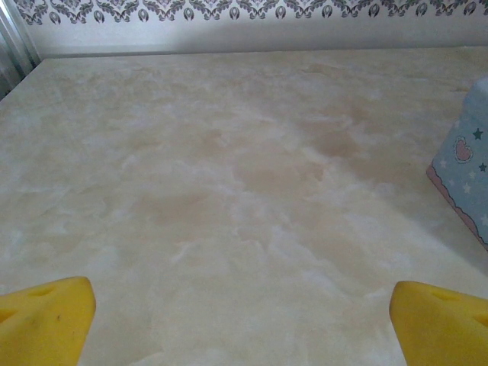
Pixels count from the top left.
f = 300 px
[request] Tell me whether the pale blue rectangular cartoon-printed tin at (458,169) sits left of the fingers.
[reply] Nope.
